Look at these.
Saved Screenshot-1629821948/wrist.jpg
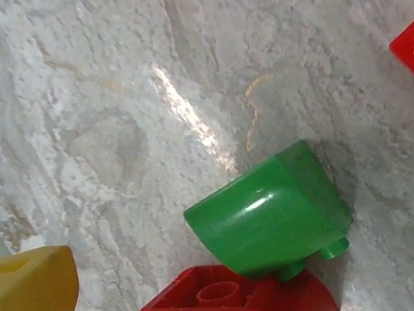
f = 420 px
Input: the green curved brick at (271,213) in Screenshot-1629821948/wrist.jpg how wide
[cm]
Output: ~4.1 cm
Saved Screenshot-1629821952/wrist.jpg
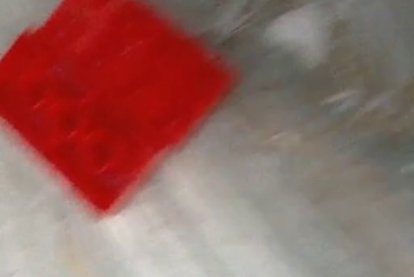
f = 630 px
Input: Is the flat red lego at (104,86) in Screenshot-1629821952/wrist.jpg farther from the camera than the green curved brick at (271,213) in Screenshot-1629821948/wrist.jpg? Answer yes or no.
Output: Yes
